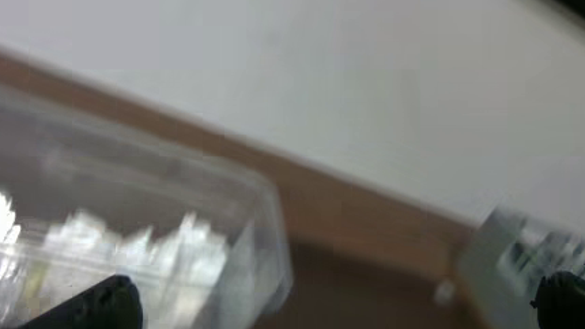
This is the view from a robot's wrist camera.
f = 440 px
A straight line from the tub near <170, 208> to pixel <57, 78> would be three hundred sixteen millimetres long.
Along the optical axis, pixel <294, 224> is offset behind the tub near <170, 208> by one hundred sixty-five millimetres.
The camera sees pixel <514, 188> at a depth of seven hundred forty-nine millimetres.
